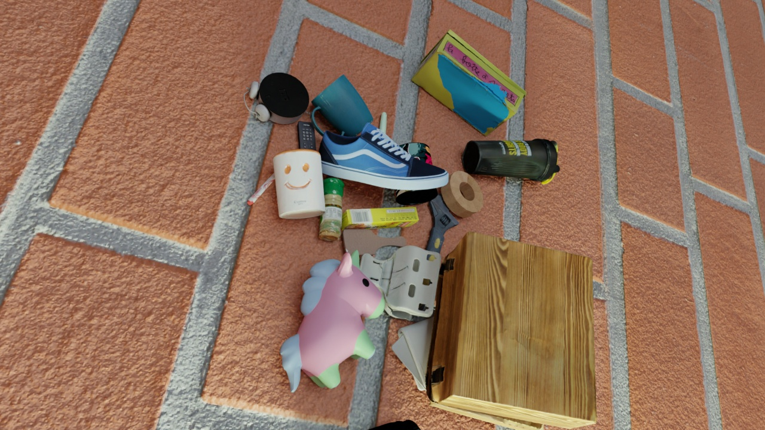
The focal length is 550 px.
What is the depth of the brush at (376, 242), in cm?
101.9
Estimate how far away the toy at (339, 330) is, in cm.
88.0
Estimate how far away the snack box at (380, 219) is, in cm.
102.4
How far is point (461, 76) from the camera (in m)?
1.155
